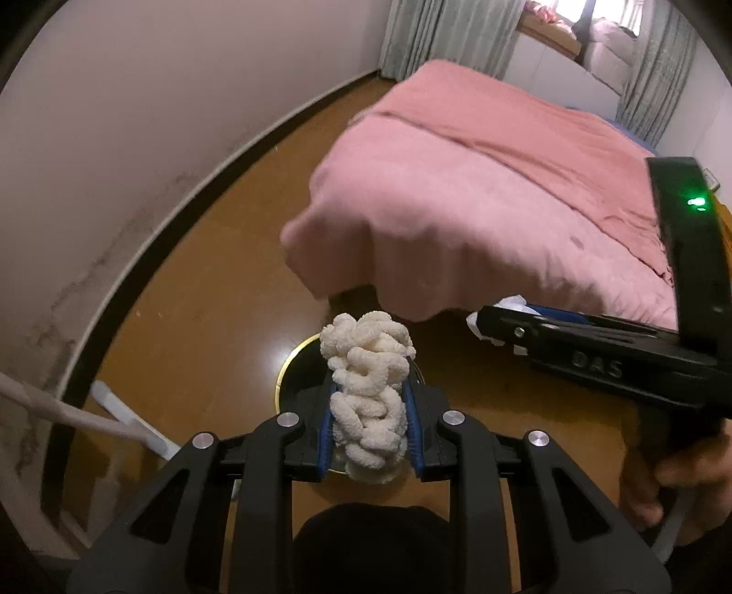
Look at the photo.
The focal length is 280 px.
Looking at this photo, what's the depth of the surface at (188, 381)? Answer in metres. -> Approx. 0.547 metres.
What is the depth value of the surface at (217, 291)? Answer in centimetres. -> Approx. 68.5 centimetres.
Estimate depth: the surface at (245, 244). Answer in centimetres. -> Approx. 78.1 centimetres.
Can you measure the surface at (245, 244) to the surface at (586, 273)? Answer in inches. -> Approx. 33.6 inches.
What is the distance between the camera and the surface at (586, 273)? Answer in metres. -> Approx. 0.368 metres.
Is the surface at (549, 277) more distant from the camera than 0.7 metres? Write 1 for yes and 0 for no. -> 0
